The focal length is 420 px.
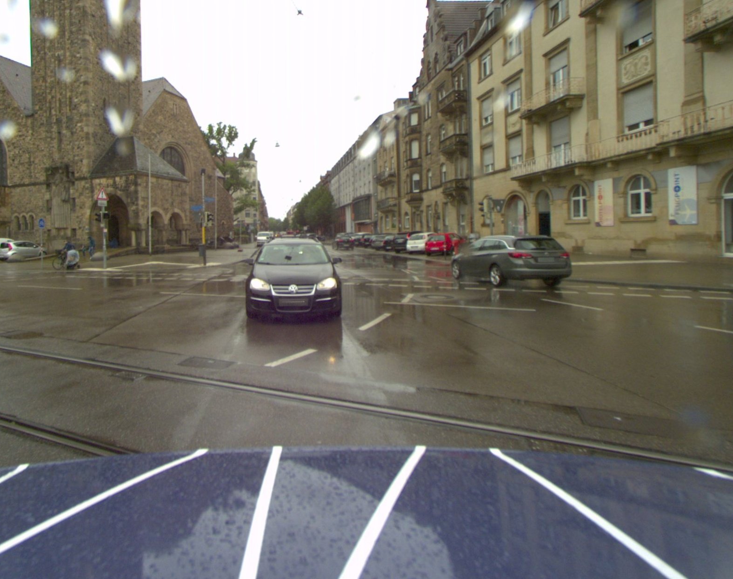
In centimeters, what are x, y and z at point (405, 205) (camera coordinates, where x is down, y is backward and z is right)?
(-1031, -5251, 414)

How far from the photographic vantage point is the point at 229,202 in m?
58.7

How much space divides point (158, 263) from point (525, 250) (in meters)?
21.5

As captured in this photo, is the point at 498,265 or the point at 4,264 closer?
the point at 498,265

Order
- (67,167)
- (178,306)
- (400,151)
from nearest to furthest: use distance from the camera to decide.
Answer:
(178,306) < (67,167) < (400,151)

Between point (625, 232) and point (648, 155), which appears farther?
point (625, 232)

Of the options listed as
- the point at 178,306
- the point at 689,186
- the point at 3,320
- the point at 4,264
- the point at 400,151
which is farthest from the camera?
the point at 400,151

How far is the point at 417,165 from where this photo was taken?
45829 millimetres

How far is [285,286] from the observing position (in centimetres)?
746

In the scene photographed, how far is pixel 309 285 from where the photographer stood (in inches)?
293

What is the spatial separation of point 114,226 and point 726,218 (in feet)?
132

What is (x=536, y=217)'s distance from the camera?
27990 millimetres

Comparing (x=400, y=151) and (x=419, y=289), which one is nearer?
(x=419, y=289)

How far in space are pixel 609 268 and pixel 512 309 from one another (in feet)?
41.6

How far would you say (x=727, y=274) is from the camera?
59.4 ft

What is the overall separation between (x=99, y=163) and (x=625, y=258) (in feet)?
122

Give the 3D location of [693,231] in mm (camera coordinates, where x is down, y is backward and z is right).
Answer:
(-2367, -18748, 11867)

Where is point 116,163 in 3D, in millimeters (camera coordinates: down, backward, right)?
(-10525, -31479, -21324)

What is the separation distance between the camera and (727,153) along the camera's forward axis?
678 inches

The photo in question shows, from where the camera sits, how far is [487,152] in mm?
33311

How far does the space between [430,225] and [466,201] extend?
9349 mm

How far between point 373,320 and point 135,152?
33061mm

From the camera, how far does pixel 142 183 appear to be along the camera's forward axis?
30.5 m
